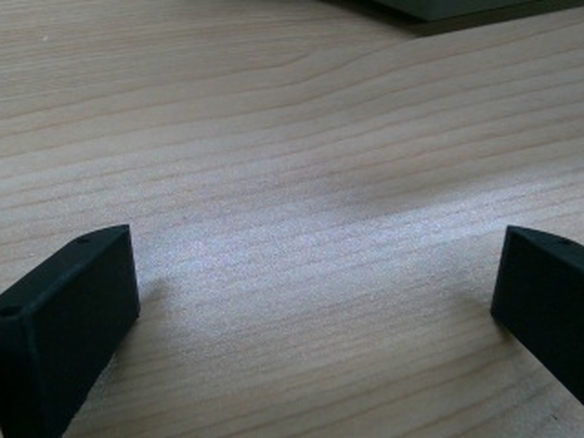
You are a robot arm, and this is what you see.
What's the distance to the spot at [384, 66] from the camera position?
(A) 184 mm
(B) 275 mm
(A) 184 mm
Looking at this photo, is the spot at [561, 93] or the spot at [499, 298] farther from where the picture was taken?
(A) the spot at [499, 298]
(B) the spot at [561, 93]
(B) the spot at [561, 93]
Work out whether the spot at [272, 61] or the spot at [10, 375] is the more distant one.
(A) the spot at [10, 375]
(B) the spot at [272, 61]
(B) the spot at [272, 61]
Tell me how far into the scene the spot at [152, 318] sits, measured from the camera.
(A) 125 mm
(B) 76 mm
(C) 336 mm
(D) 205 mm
(A) 125 mm
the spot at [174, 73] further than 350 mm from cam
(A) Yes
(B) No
(B) No
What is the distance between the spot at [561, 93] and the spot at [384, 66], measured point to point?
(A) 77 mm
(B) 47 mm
(A) 77 mm
